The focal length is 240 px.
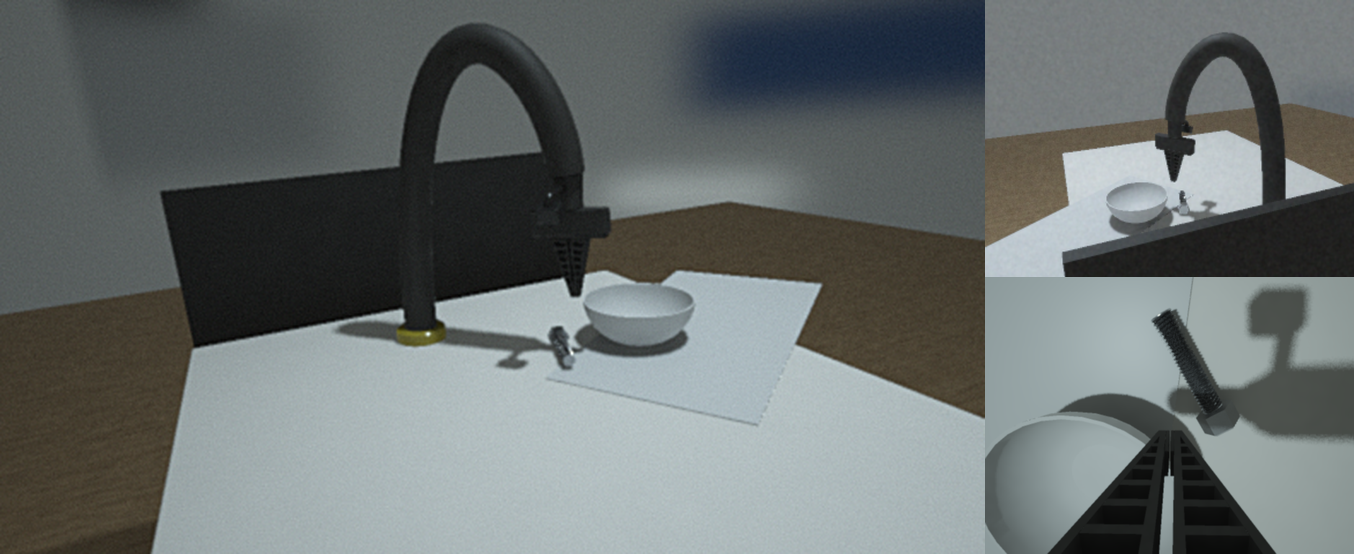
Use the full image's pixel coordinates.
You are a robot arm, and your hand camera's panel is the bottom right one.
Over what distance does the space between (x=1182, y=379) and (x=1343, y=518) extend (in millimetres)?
236

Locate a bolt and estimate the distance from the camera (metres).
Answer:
(1213, 408), 0.213 metres

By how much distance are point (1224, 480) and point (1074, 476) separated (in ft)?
0.54

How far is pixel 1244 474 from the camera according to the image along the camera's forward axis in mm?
261

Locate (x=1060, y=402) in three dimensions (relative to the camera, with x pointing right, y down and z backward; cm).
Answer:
(-11.0, -1.4, -24.7)

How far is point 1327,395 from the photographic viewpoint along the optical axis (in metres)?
0.23

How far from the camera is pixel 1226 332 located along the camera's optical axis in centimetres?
21.5

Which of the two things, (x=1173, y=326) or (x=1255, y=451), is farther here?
(x=1255, y=451)

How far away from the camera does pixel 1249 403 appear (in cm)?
23.5

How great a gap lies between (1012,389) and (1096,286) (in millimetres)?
134

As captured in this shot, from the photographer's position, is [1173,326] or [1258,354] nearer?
[1173,326]

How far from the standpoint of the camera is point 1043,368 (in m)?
0.24

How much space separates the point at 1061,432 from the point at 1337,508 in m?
0.30

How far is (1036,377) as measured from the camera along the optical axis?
0.788ft

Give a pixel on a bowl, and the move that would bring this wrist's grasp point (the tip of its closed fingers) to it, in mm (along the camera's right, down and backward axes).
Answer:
[1058,478], offset (-123, 53, -120)

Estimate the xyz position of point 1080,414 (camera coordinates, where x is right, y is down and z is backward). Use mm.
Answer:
(-66, -1, -183)

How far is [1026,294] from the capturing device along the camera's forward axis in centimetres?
21.6

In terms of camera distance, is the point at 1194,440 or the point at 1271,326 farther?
the point at 1194,440

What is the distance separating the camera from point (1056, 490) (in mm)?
269
